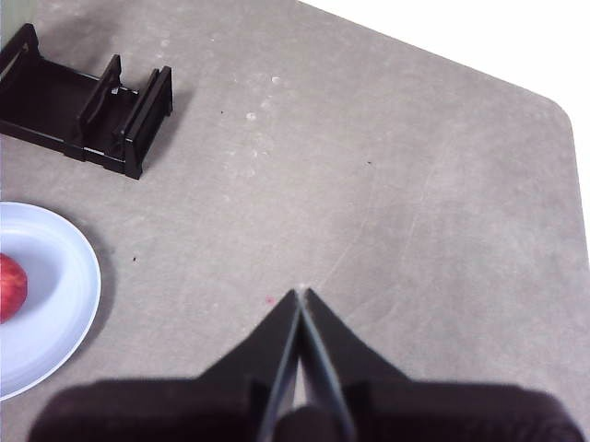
Seen from the camera, the surface at (457, 76) lies at a depth of 756 mm.
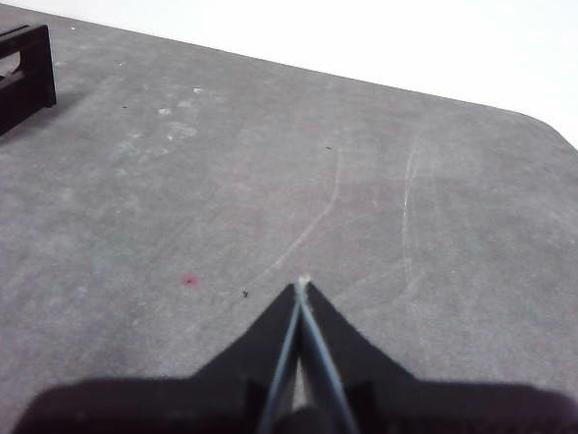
Seen from the camera, the surface at (1, 39) lies at a depth of 365 mm.
